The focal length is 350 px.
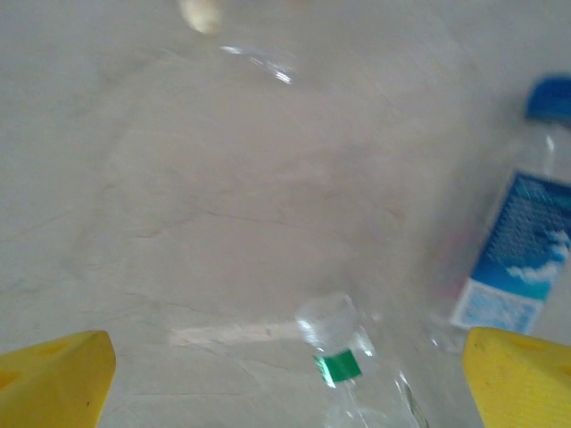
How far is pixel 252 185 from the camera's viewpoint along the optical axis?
0.258 metres

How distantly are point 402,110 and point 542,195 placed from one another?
97mm

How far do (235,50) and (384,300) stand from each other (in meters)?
0.207

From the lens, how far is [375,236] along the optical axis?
0.247m

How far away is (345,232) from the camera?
25.1 centimetres

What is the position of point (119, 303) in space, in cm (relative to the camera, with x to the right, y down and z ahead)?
(-13.8, 7.5, 29.7)

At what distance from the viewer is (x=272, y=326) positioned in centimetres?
27.3

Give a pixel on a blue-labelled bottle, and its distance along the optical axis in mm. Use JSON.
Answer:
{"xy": [513, 267], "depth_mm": 182}

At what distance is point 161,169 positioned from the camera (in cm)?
27.0

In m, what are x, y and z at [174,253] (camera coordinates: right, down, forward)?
(-0.085, 0.031, 0.280)

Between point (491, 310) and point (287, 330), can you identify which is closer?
point (491, 310)

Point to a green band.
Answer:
[343,361]

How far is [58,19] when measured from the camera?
267mm

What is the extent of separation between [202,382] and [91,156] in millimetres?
208

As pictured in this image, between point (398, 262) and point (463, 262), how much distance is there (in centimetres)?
4.3

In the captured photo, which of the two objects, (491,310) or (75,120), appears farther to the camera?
(75,120)

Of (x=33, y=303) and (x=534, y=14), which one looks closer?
(x=534, y=14)

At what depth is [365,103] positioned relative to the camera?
23.5 centimetres

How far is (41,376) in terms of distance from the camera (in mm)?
67
